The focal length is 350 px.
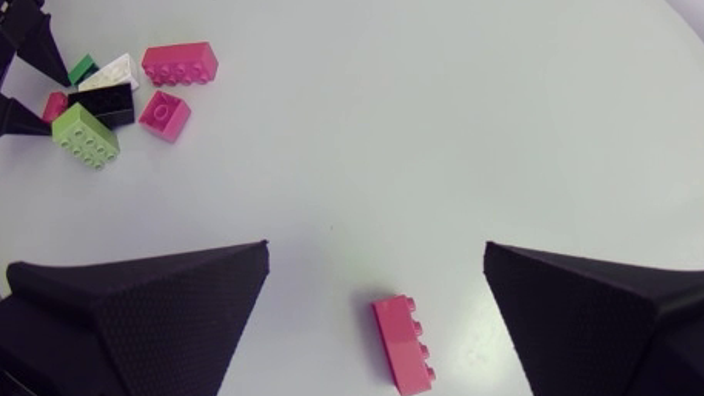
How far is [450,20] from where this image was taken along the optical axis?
0.294 metres

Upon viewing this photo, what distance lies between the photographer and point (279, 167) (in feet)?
0.833

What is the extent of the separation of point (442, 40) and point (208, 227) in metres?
0.252

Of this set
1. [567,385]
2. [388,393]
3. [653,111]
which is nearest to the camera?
[567,385]

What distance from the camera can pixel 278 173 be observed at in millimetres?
253

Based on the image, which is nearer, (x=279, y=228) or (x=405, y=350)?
(x=405, y=350)

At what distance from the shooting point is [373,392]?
21.2 cm

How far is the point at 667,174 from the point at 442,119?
0.259 m

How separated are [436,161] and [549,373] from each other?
0.200 m

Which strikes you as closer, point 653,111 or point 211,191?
point 211,191

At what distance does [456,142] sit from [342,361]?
7.13 inches

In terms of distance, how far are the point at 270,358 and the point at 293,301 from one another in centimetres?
4.4

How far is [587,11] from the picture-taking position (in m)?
0.311

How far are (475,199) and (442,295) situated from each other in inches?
2.92

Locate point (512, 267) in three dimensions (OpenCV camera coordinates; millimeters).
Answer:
(46, 21, 93)

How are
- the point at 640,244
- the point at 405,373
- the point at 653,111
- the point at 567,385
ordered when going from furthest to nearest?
1. the point at 653,111
2. the point at 640,244
3. the point at 405,373
4. the point at 567,385

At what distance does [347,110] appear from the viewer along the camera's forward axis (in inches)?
10.50

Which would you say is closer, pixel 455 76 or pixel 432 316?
pixel 432 316

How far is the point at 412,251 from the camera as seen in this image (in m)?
0.238

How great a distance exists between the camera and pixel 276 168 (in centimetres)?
25.3

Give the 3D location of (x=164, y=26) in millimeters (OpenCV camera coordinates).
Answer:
(-199, -169, 293)

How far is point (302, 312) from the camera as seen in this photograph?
0.227m

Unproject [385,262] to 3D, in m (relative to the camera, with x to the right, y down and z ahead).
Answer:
(0.023, 0.044, 0.236)
